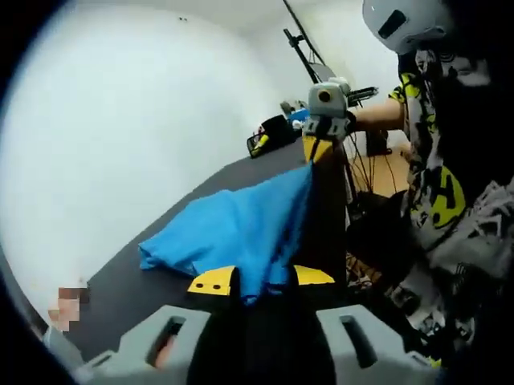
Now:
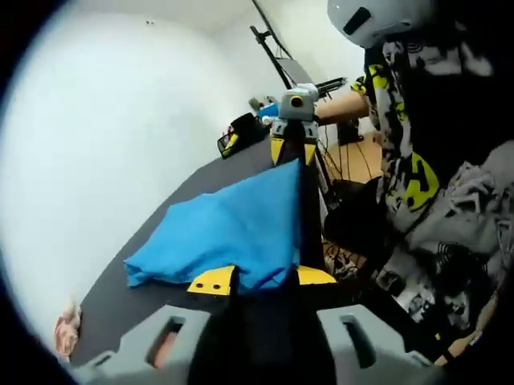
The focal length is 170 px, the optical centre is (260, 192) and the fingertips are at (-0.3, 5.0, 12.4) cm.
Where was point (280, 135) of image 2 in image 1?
[312, 133]
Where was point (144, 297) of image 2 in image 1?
[153, 282]
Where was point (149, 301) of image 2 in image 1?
[157, 286]
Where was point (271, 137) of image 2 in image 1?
[304, 136]
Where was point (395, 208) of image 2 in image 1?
[419, 223]
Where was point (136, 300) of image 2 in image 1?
[145, 283]
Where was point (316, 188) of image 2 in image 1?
[339, 195]
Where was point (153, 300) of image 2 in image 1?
[161, 285]
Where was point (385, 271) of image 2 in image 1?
[400, 288]
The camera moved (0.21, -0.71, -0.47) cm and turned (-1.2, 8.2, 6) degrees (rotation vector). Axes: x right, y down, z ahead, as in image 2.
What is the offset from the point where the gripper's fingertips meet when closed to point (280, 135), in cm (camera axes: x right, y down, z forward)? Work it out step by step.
In image 1: (312, 133)
Lens distortion: small
Without the rotation = (312, 133) rotated by (1.2, -8.2, -6) degrees = (280, 127)
Shift in y = 127 - 135 = -8 px, too small to triangulate
Depth by eye ~ 32.1 cm
Right of the camera ~ 4.0 cm
Down from the camera ~ -11.4 cm
From the fingertips = (right, down, depth) - fingertips = (4.0, -11.4, 32.1) - (-0.3, 5.0, 12.4) = (4.3, -16.4, 19.7) cm
If I closed now, would that point be between the fingertips? no
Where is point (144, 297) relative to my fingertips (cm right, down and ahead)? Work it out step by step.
In image 1: (153, 282)
Lens distortion: too large to triangulate
Depth by eye ~ 16.6 cm
Right of the camera ~ -16.6 cm
Down from the camera ~ 15.1 cm
From the fingertips = (right, down, depth) - fingertips = (-16.6, 15.1, 16.6) - (-0.3, 5.0, 12.4) = (-16.3, 10.1, 4.2) cm
If I closed now, would that point be between the fingertips? no
